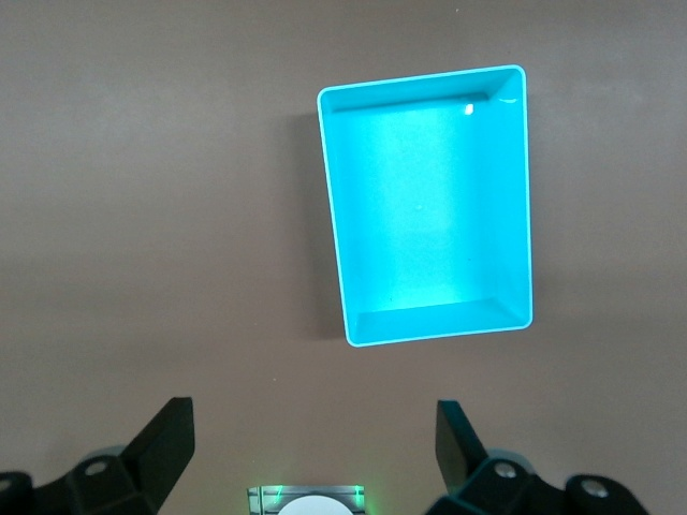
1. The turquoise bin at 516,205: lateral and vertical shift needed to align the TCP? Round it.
right 23 centimetres, up 9 centimetres
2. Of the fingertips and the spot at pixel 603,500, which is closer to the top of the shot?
the fingertips
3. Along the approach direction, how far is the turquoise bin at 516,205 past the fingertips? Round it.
37 centimetres
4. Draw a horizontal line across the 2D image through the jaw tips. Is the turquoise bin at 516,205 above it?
yes
